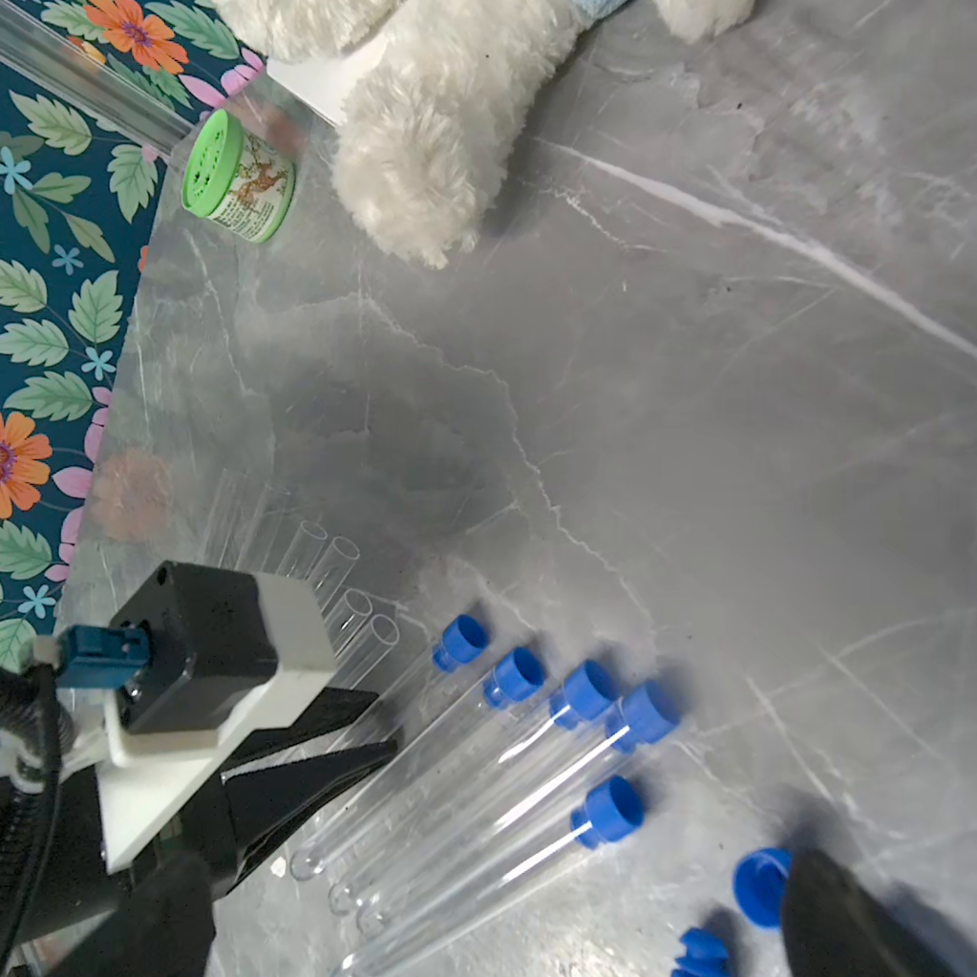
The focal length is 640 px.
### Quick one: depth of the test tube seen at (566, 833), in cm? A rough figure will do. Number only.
21

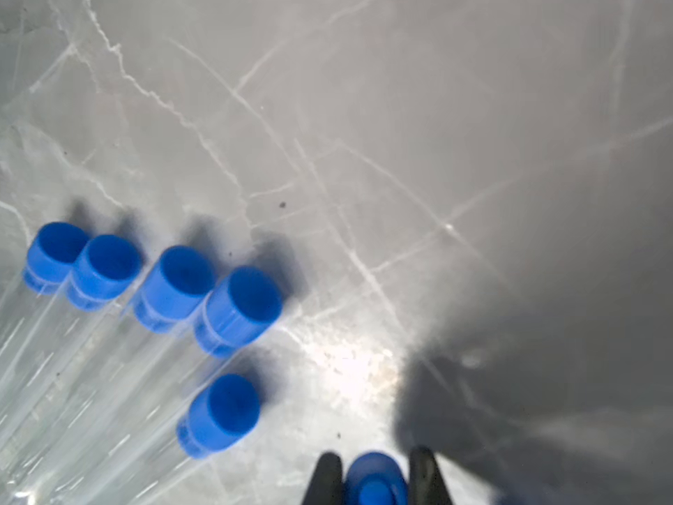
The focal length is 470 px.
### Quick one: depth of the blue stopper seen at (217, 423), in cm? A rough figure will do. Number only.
11

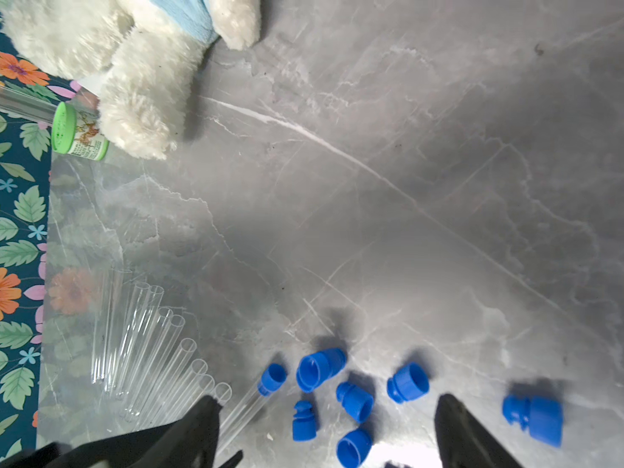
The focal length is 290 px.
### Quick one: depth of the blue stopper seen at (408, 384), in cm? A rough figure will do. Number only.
15

